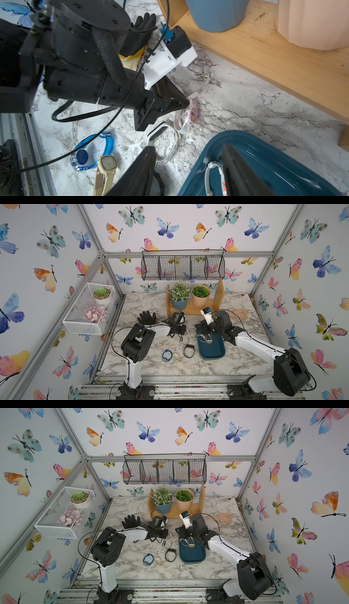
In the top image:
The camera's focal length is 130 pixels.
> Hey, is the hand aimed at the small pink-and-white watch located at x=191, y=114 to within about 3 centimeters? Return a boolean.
False
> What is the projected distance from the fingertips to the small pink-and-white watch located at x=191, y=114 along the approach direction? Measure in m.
Around 0.129 meters forward.
